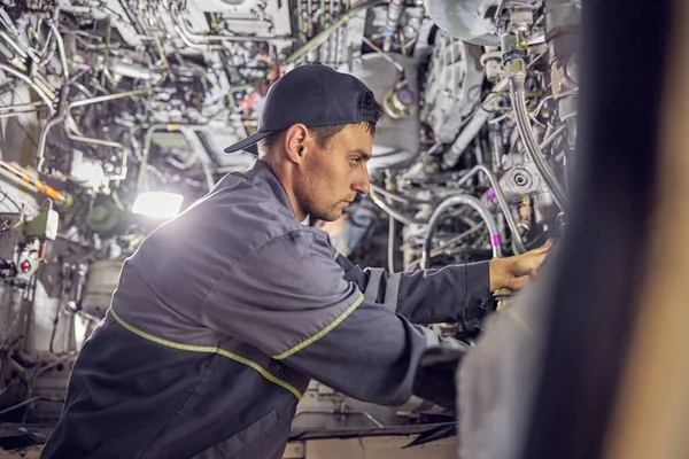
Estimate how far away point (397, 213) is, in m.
3.037
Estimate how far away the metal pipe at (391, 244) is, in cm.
325.6
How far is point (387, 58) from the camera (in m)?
3.117
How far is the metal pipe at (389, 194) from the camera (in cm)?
313.5
